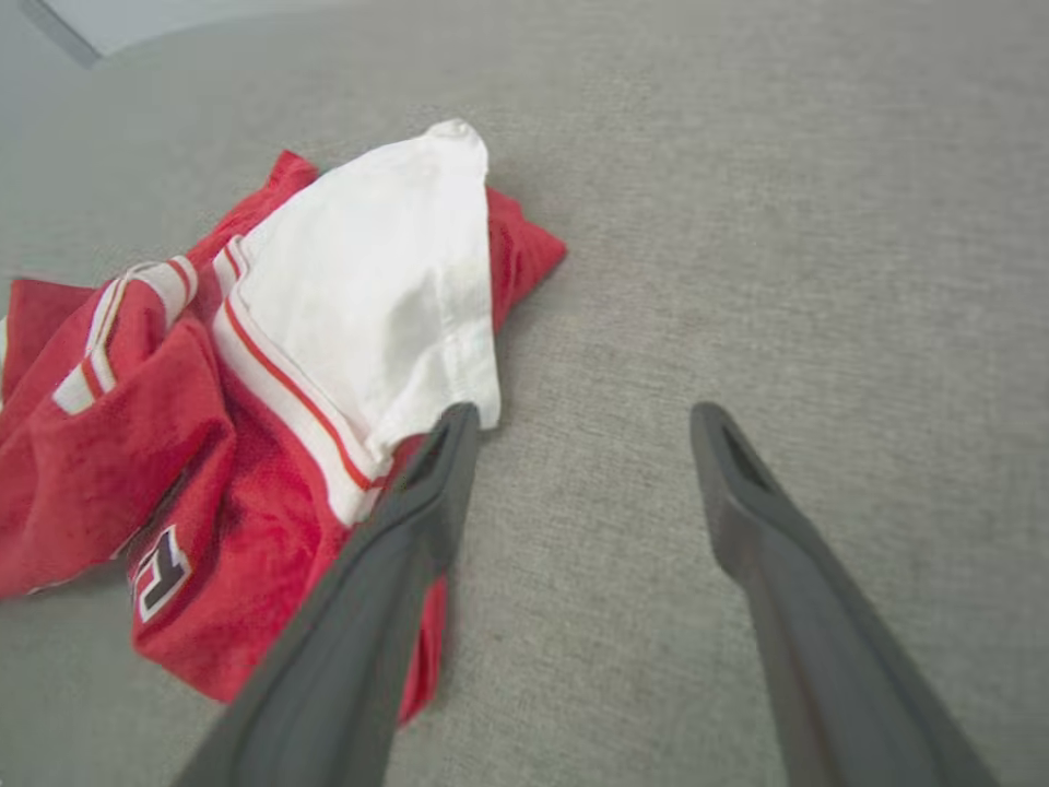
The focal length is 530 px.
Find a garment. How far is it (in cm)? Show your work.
Position in the image: (224, 386)
Edge pixels: (26, 591), (470, 128)
Apparent size = √((470 − 26)² + (591 − 128)²) = 641 px
Physical size ≈ 24.3 cm
Depth = focal length × physical size ÷ apparent size = 530 × 24.3 ÷ 641 = 20.1 cm
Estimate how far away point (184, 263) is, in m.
0.21
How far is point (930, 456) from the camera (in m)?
0.15
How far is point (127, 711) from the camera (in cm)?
18.9
